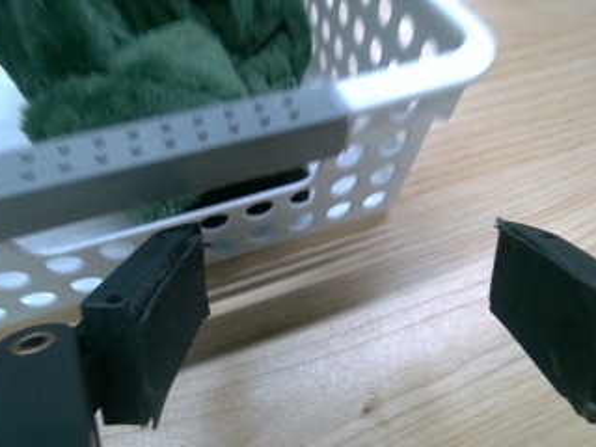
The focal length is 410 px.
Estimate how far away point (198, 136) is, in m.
0.081
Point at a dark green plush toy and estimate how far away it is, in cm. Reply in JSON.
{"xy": [108, 60], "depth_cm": 11.6}
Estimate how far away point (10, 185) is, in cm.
7.4
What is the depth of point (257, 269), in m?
0.149
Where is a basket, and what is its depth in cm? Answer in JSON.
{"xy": [12, 259], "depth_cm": 10.3}
